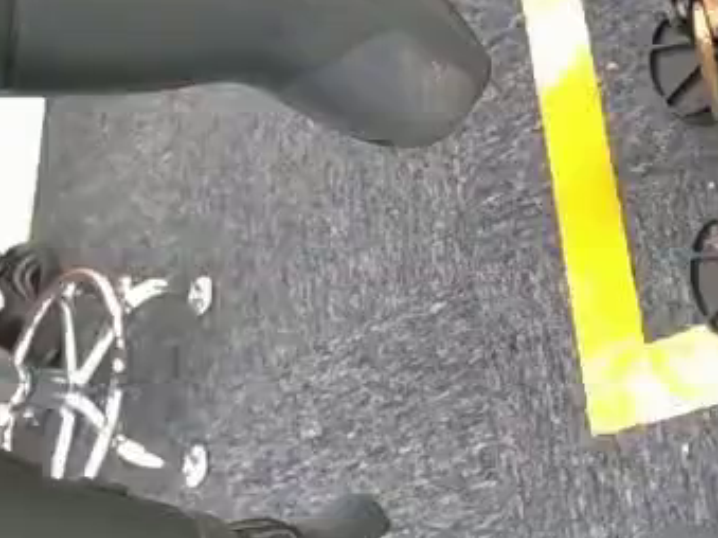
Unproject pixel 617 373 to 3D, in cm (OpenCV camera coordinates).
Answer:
(20.3, 8.2, 69.8)

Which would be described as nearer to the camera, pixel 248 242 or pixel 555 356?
pixel 555 356

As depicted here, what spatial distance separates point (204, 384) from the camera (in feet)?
3.624

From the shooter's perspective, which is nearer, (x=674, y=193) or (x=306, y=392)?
(x=674, y=193)

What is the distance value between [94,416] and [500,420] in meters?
0.650

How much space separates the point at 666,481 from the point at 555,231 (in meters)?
0.240

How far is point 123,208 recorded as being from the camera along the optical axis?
4.411 feet

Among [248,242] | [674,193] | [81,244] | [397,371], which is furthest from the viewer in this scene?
[81,244]

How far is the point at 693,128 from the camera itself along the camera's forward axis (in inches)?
27.89

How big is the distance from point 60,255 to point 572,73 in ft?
2.974

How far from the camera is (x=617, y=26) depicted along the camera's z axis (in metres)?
0.787

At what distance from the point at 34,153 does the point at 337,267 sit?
2.812ft

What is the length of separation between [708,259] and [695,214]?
56 mm

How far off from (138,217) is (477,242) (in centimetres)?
61.6

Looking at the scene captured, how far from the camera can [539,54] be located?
843 mm

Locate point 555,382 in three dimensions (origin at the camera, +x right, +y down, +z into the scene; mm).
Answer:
(163, 94, 741)

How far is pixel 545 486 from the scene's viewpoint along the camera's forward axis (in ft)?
2.365

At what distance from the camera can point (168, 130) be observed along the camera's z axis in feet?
4.282

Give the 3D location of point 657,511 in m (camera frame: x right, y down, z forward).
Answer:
(0.219, 0.178, 0.642)

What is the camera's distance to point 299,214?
41.27 inches

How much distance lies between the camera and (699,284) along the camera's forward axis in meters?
0.646

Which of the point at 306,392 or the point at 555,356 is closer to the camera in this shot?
the point at 555,356

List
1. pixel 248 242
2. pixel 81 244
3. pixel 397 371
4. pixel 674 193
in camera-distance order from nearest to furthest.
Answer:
1. pixel 674 193
2. pixel 397 371
3. pixel 248 242
4. pixel 81 244
